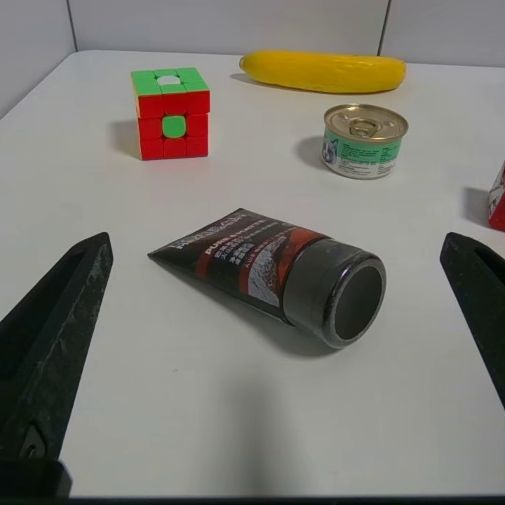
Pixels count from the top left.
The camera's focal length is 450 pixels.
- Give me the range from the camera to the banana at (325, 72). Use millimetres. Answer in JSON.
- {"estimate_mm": 483}
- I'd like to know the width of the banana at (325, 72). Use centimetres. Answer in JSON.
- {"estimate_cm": 4.0}
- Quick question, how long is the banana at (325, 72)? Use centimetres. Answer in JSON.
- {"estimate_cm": 18.0}
